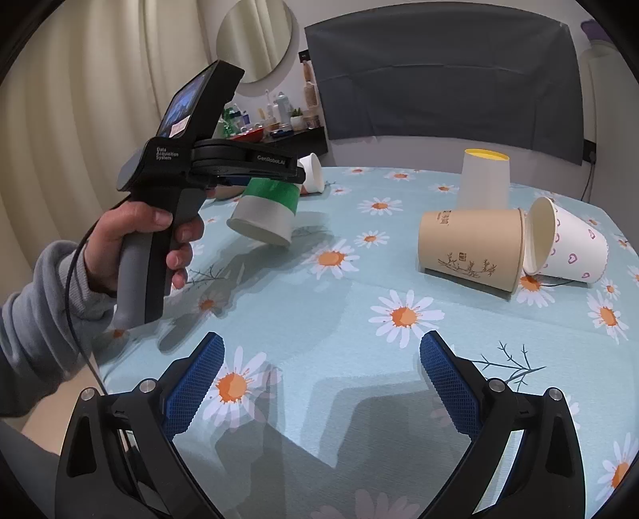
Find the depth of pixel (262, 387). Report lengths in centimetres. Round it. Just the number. 14
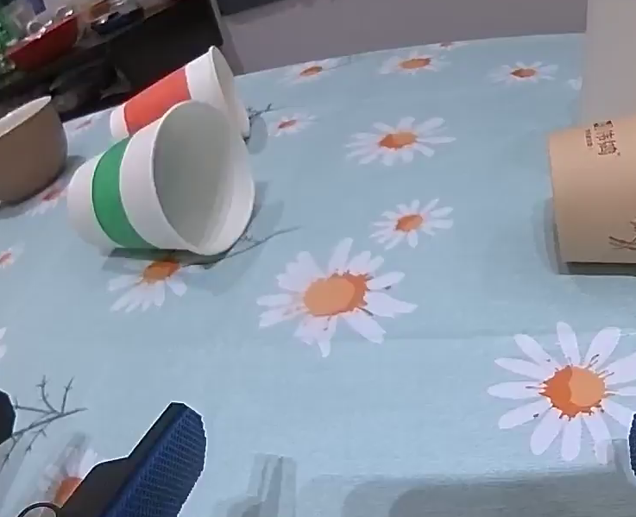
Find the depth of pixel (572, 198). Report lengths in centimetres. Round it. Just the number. 16
